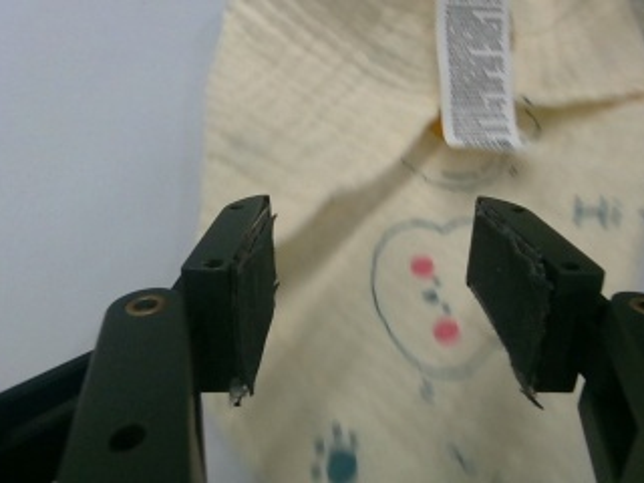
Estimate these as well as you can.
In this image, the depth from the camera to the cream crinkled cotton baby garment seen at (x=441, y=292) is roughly 148 mm.
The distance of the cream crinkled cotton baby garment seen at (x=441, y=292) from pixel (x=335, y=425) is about 56 mm.
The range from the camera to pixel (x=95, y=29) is 216 mm.
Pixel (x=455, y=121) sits 168 mm from the camera.
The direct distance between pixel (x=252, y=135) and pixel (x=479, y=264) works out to 115 mm.
